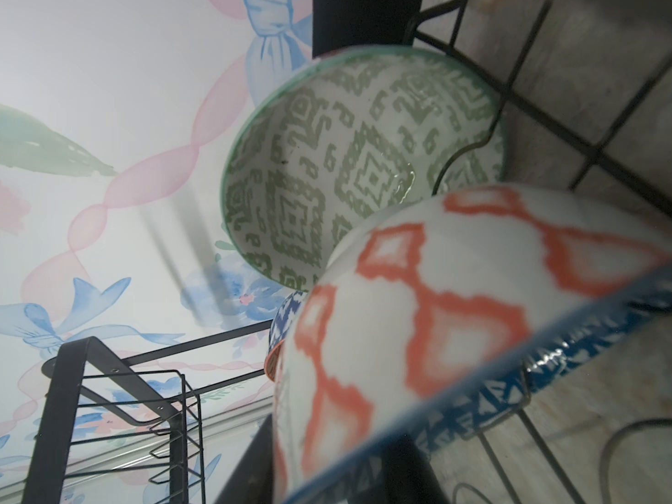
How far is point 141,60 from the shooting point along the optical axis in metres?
0.201

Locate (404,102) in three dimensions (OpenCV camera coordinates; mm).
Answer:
(32, -65, 145)

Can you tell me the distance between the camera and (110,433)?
570 mm

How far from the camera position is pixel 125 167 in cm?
24.5

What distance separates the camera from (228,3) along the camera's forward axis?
195mm

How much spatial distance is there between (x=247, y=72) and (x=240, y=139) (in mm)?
154

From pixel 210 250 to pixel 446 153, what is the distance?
0.271 metres

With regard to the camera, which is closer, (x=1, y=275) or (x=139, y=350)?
(x=1, y=275)

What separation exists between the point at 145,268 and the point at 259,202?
0.824 ft

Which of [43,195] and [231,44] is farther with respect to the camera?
[43,195]

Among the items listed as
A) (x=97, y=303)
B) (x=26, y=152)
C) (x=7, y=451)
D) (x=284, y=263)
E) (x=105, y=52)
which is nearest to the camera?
(x=284, y=263)

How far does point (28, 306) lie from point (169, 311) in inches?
5.14

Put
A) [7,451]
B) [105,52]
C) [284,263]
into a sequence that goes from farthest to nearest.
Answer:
[7,451] → [105,52] → [284,263]

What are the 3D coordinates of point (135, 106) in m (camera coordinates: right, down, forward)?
(-0.142, -0.097, 0.219)

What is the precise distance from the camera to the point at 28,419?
0.461 m

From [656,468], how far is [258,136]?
0.168 meters

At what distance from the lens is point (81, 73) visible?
19.6cm

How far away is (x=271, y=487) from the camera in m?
0.067

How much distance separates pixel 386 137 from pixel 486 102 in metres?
0.063

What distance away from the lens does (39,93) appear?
196 millimetres

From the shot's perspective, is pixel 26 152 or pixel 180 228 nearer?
pixel 26 152

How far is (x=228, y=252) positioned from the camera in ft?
1.133

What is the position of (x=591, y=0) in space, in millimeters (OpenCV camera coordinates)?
(76, -70, 94)
